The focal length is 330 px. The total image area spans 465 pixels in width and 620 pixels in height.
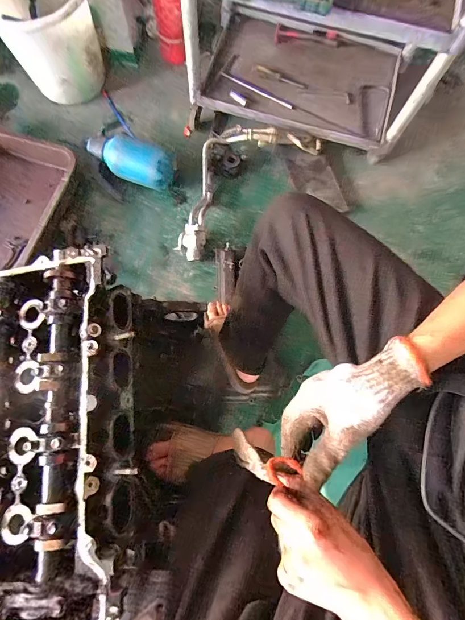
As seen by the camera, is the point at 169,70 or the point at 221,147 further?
the point at 169,70

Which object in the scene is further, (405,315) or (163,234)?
(163,234)

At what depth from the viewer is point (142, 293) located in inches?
41.45

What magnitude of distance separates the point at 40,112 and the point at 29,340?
3.672 feet

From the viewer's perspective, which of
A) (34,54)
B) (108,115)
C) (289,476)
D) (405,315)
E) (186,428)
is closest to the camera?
(289,476)

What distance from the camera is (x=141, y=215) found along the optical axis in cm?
112.2

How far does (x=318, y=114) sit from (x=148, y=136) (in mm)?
632

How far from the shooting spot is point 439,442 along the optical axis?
34.1cm

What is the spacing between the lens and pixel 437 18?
1.205 metres

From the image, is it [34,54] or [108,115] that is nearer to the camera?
[34,54]

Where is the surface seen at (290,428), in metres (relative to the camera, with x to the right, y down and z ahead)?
(0.063, 0.129, 0.357)

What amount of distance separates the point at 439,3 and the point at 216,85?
2.753 ft

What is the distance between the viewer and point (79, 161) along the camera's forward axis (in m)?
1.074

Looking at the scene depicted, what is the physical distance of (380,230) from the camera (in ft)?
3.981

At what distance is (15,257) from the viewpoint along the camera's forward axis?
3.340ft

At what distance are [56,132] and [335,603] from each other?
1464 mm

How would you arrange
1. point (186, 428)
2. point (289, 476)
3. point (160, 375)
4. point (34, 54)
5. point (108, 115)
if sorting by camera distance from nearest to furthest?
1. point (289, 476)
2. point (186, 428)
3. point (160, 375)
4. point (34, 54)
5. point (108, 115)

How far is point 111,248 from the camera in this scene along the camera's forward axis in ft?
3.537

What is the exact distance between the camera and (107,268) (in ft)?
3.445

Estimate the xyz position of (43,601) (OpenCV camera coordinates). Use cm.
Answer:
(-19.9, 30.7, 34.4)

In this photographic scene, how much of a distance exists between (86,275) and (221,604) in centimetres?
43.8

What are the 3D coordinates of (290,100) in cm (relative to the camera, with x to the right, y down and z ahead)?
(21.2, -76.3, 118.8)

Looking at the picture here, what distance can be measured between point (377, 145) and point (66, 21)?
41.87 inches
